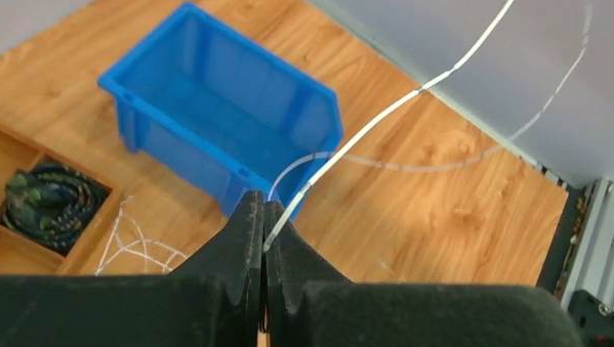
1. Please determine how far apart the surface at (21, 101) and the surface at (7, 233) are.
184 mm
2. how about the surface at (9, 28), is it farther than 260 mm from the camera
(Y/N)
Y
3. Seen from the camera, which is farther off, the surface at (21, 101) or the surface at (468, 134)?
The surface at (468, 134)
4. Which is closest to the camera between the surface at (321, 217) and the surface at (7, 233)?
The surface at (7, 233)
